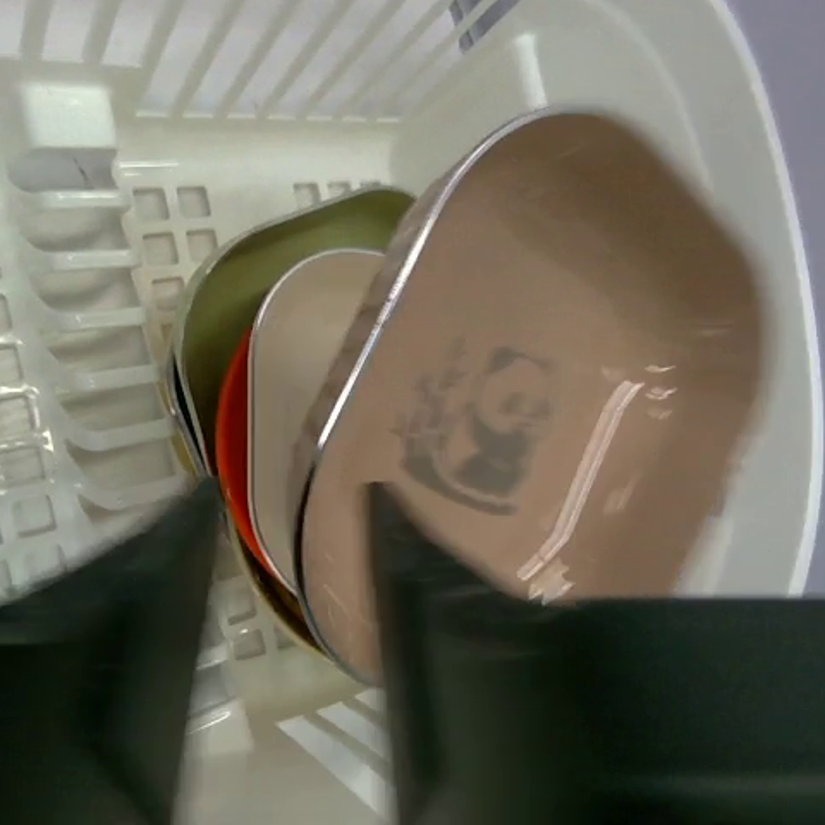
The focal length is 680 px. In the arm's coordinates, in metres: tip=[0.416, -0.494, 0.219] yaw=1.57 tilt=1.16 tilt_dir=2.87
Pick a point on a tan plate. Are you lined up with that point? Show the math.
Tan plate: pixel (303, 322)
Spot straight below the gripper: (97, 522)
Offset right in the image: about 0.048 m
Offset up in the image: about 0.073 m
Image right, in the arm's axes = (cos(yaw), sin(yaw)) = (cos(1.57), sin(1.57)) = (0.001, 1.000)
Image up, in the arm's axes = (-sin(yaw), cos(yaw)) = (-1.000, 0.001)
Move = offset right * image right + offset up * image up = 0.048 * (0.001, 1.000) + 0.073 * (-1.000, 0.001) = (-0.073, 0.048) m
Goal = tip + move = (0.416, -0.494) + (-0.073, 0.048) = (0.343, -0.446) m
Distance to move = sqrt((-0.073)^2 + 0.048^2) = 0.087 m
Lined up (within 0.02 m)? 0.087 >= 0.02, so no
